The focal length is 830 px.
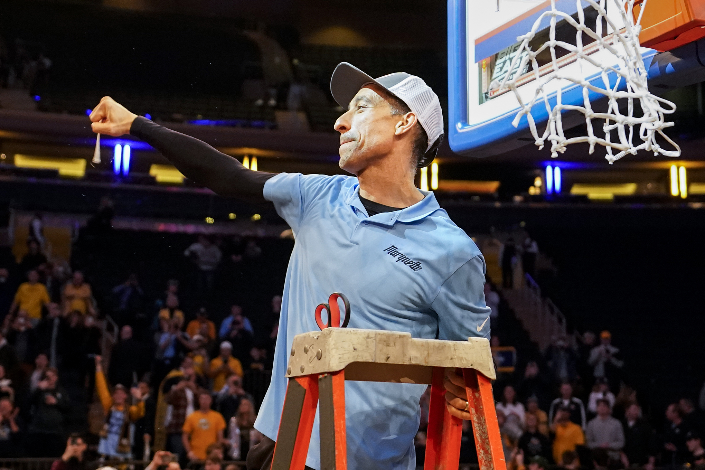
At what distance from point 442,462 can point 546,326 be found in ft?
44.3

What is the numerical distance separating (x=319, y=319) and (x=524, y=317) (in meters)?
13.9

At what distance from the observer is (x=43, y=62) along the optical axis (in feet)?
53.9

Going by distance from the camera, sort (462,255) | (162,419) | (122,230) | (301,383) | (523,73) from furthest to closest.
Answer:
(122,230)
(162,419)
(523,73)
(462,255)
(301,383)

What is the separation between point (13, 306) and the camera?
11266mm

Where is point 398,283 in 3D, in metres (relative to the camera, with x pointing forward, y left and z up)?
(2.69, -0.15, -0.16)

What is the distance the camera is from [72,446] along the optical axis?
7.71 m

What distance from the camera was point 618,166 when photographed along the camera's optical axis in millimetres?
18359

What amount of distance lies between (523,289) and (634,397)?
5177mm

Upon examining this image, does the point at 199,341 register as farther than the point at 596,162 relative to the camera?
No

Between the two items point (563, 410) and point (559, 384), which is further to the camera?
point (559, 384)

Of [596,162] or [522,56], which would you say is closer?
[522,56]

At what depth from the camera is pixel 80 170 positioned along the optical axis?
56.7ft

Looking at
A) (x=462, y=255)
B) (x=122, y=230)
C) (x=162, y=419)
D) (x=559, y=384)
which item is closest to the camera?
(x=462, y=255)

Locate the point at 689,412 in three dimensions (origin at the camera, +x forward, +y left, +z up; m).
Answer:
(10.66, -4.32, -2.27)

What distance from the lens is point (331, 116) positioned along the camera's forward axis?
16.8 metres

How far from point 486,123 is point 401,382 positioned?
6.21ft

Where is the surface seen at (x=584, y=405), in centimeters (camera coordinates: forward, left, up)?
(1141, -318, -233)

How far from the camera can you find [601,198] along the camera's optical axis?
17766 millimetres

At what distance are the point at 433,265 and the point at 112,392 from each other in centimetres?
819

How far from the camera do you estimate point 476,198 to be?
59.0ft

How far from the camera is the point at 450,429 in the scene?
2.46m

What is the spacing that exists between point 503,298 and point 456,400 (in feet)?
45.0
